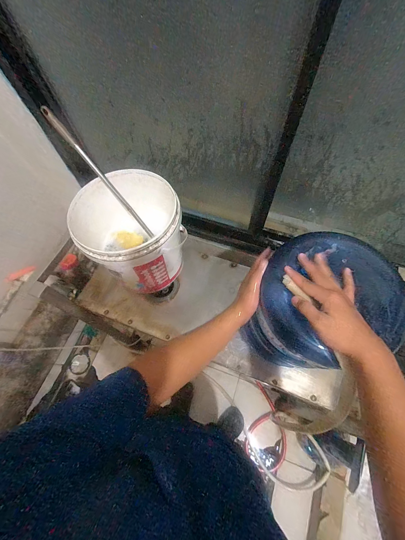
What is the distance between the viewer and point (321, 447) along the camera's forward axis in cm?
109.9

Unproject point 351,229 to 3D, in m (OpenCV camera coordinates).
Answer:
(0.447, -0.120, 0.684)

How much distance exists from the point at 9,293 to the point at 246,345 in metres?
0.916

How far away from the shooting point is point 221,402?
4.138 feet

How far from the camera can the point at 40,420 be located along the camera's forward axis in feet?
0.949

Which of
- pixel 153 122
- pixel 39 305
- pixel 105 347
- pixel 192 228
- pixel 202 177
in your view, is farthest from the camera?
pixel 105 347

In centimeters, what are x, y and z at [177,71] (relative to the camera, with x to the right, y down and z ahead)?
(-5.5, -44.1, 50.8)

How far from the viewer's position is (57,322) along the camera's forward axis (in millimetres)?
1176

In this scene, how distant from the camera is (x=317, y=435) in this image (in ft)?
3.713

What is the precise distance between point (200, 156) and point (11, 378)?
1181 millimetres

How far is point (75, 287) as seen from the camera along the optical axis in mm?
1197

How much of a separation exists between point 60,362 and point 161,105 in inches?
54.38

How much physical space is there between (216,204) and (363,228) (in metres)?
0.449

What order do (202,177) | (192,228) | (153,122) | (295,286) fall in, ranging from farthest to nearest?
(192,228)
(202,177)
(153,122)
(295,286)

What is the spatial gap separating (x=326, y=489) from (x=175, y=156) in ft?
5.002

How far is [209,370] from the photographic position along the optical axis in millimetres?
1307

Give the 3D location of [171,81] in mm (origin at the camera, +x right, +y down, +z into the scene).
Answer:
(-71, -434, 528)

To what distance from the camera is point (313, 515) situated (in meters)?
1.032

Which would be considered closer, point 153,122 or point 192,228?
point 153,122

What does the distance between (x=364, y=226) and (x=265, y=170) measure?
13.27 inches

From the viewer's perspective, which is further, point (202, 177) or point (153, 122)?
point (202, 177)

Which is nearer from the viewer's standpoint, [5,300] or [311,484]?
[5,300]

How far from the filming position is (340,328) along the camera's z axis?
1.060 ft
